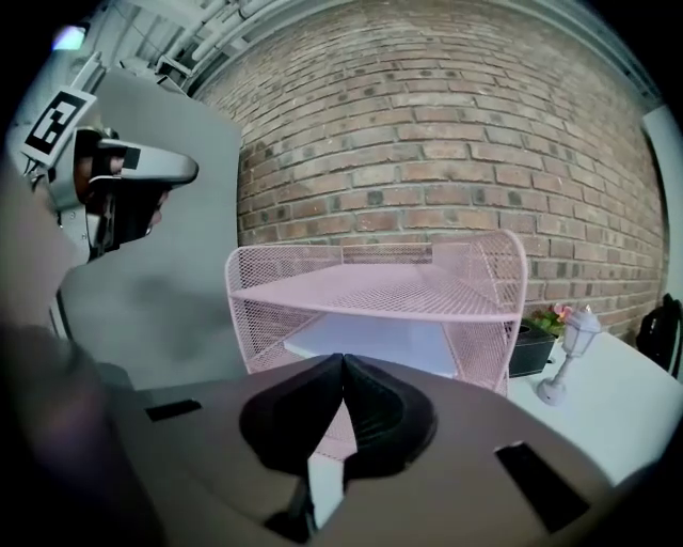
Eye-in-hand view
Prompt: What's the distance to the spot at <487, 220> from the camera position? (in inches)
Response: Maybe 11.7 in.

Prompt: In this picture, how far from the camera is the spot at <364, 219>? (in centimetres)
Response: Depth: 39.6 cm.

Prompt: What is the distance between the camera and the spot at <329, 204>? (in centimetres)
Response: I'd say 41.9 cm.

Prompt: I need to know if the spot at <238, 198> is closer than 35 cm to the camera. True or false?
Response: false

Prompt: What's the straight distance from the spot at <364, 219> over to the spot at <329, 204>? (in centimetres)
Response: Best guess: 10.9 cm.

